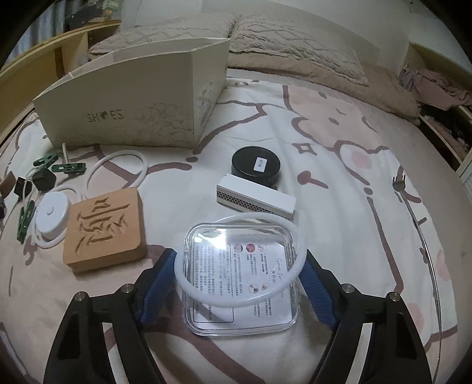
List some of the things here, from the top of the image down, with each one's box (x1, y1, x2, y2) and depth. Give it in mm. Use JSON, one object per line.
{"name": "white cardboard box", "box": [34, 38, 229, 148], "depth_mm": 144}
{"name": "black round container", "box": [231, 147, 281, 187], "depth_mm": 170}
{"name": "white rectangular box", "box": [217, 174, 296, 219], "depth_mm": 142}
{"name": "brown wooden block", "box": [63, 188, 147, 272], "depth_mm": 109}
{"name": "clear plastic box", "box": [182, 222, 299, 336], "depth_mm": 120}

